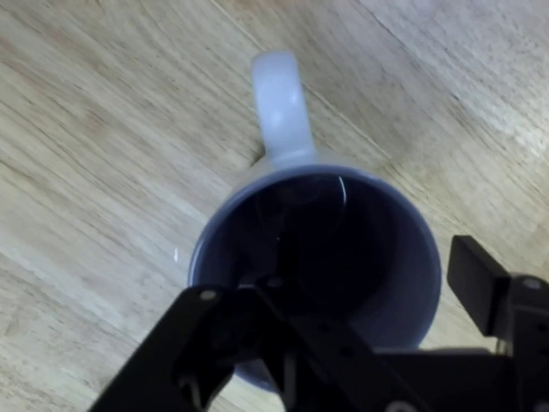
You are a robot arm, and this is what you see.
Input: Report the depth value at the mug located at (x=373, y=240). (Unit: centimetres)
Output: 20.6 cm
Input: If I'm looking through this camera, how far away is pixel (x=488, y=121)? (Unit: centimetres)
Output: 24.6 cm
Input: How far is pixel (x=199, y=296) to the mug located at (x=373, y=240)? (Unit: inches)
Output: 4.5 in
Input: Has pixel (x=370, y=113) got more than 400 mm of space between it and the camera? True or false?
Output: False
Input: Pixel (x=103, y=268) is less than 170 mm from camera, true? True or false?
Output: False
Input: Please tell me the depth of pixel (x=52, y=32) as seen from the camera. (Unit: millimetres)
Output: 240 mm
